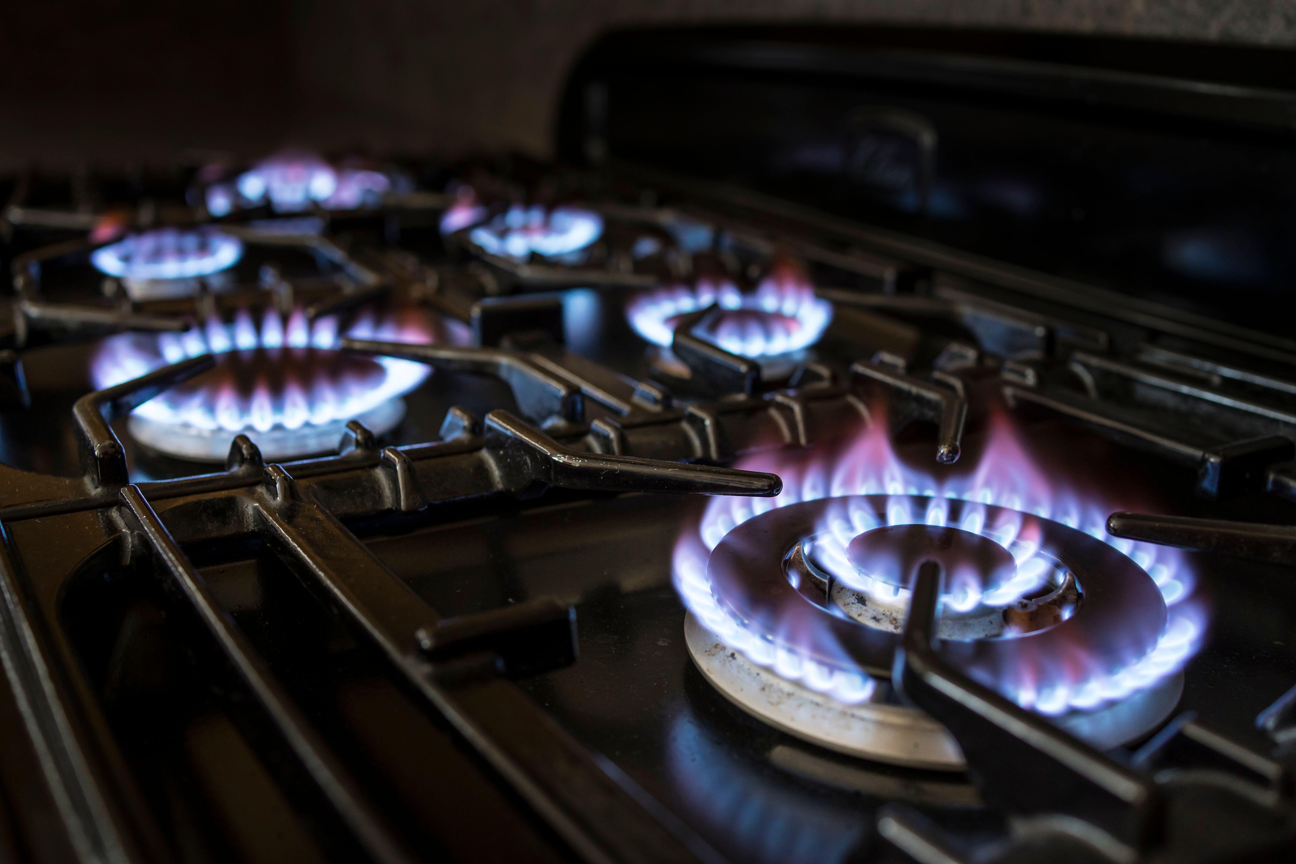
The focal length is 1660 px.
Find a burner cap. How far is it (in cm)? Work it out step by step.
Position in the image: (932, 546)
Endpoints: (846, 547), (1016, 565)
Apparent span = √((1016 - 846)² + (565 - 547)²) = 171 px
True span ≈ 4.7 cm
Depth = focal length × true span / apparent span = 1660 × 4.7 / 171 = 45.6 cm
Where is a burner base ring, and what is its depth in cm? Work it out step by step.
Position in the image: (894, 722)
Endpoints: (704, 675), (1151, 729)
Apparent span = √((1151 - 704)² + (729 - 675)²) = 450 px
True span ≈ 11.5 cm
Depth = focal length × true span / apparent span = 1660 × 11.5 / 450 = 42.4 cm
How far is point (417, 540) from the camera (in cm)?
53.4
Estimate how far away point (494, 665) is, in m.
0.409
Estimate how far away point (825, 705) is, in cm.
42.6
